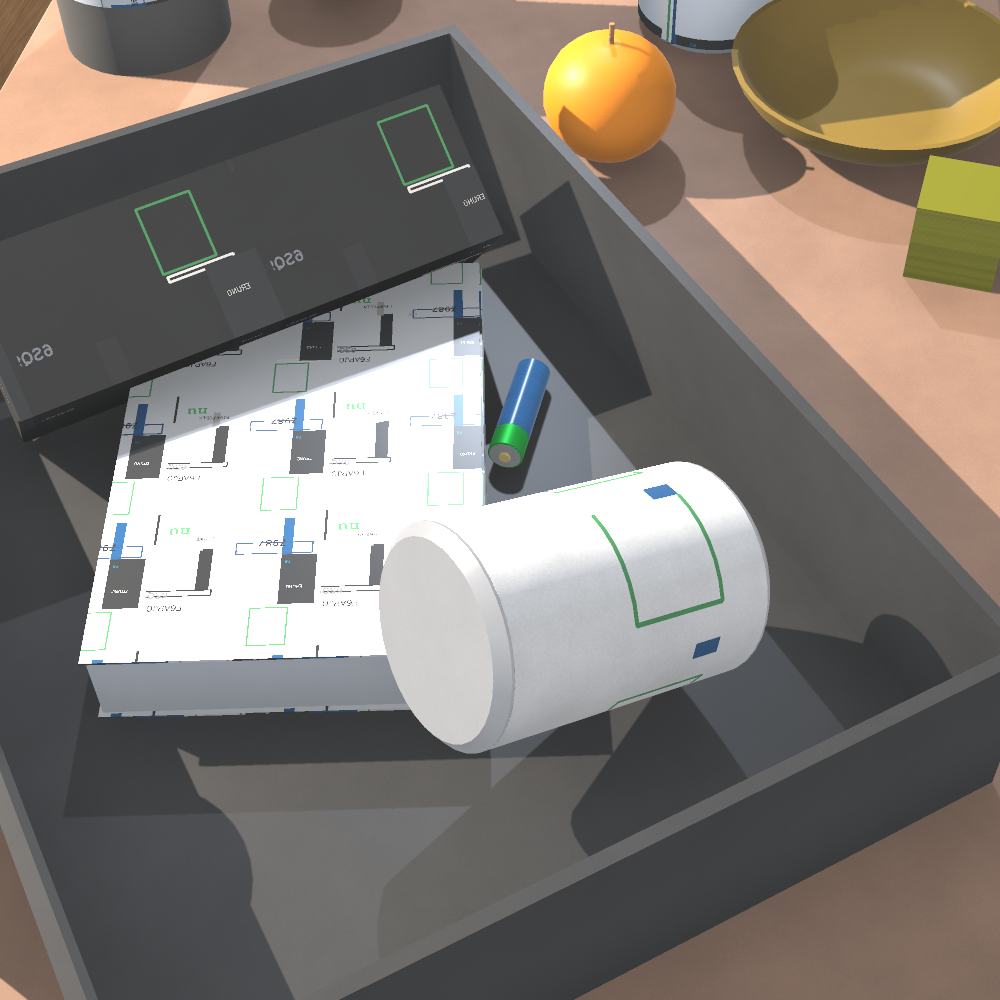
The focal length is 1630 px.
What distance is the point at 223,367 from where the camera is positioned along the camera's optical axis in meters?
0.65

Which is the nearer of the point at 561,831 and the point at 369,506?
the point at 561,831

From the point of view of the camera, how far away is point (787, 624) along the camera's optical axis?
0.60m

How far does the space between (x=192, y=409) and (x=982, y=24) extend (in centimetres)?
44.8

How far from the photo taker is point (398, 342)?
2.156ft

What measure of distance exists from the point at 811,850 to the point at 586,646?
0.341ft

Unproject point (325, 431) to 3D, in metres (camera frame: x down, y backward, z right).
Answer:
(-0.026, -0.625, -0.067)

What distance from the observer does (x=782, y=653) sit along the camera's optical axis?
59.1 centimetres

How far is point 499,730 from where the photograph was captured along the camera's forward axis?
0.49 meters

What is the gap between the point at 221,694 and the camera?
57.3 centimetres

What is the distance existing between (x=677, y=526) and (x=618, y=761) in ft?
0.31

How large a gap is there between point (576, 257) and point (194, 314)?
6.67 inches

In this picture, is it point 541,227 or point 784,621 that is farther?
point 541,227

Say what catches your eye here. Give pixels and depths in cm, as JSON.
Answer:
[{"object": "battery", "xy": [519, 413], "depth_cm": 65.6}, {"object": "can", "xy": [571, 602], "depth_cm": 48.8}]

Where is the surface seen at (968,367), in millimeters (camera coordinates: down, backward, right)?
(-56, -691, 198)

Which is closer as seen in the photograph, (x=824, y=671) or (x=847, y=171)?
(x=824, y=671)

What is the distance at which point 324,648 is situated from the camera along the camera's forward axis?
556mm

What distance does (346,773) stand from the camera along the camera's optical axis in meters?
0.56
